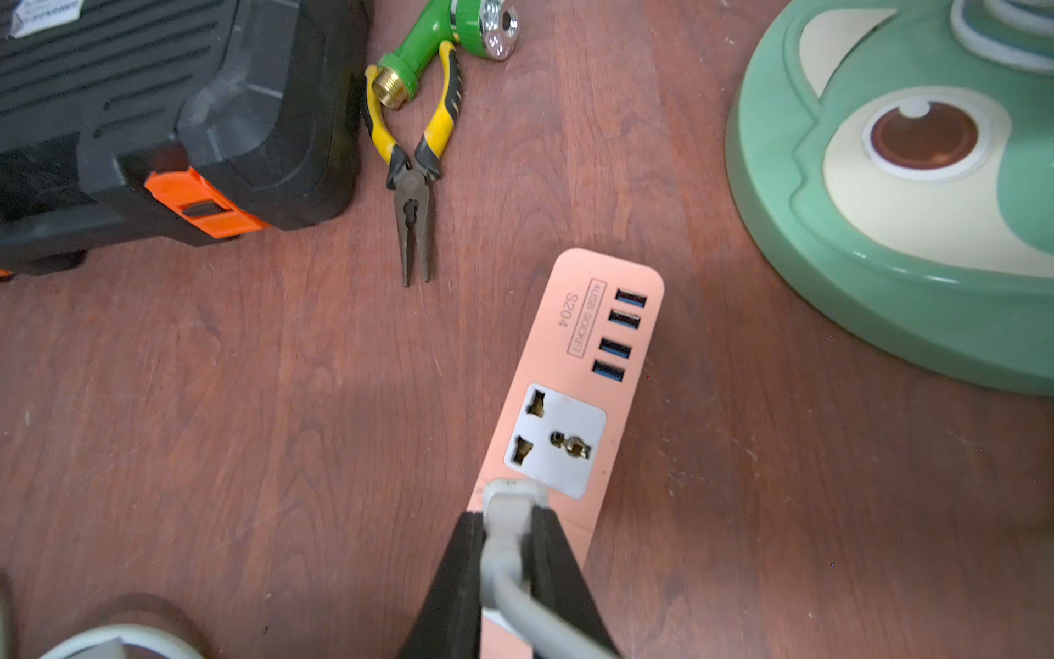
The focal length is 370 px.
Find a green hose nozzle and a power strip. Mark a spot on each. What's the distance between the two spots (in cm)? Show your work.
Green hose nozzle: at (477, 23), depth: about 23.7 cm
Power strip: at (565, 413), depth: about 15.7 cm
Gap in the image plane: about 21.9 cm
Depth gap = 23.7 - 15.7 = 8.0 cm
Distance = sqrt(gap in the image plane^2 + depth gap^2) = sqrt(21.9^2 + 8.0^2) = 23.3 cm
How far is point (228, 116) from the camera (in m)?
0.186
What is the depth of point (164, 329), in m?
0.262
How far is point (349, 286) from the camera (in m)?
0.238
